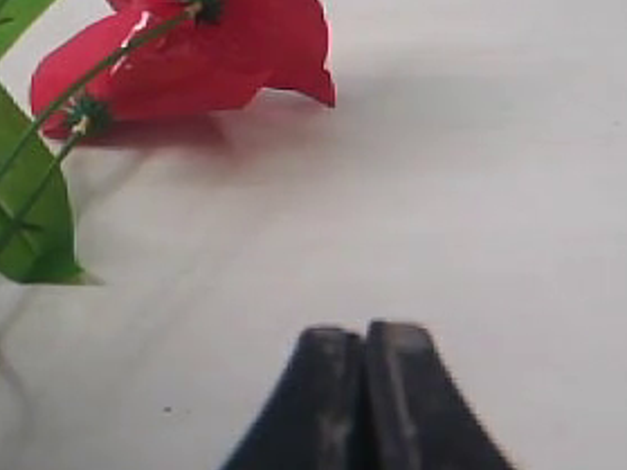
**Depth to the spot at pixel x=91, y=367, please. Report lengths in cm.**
~36.0 cm

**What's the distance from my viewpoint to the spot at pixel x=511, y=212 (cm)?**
~40.4 cm

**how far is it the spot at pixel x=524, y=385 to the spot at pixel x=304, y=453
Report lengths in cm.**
~25.9 cm

